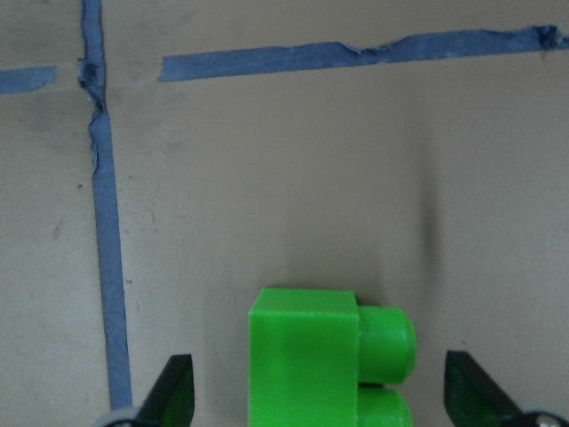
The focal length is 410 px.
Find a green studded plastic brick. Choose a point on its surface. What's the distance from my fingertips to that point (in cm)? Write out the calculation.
Where the fingertips would meet: pixel (316, 362), depth: about 16.0 cm
Green studded plastic brick: pixel (318, 346), depth: about 13.8 cm
Ahead = object depth - fingertip depth = 13.8 - 16.0 = -2.2 cm
Right of the fingertips: about -0.1 cm
Down from the fingertips: about -1.3 cm
Distance = sqrt(ahead^2 + right^2 + down^2) = sqrt((-2.2)^2 + (-0.1)^2 + (-1.3)^2) = 2.6 cm
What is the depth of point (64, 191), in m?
0.178
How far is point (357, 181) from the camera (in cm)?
16.5
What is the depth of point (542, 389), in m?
0.164
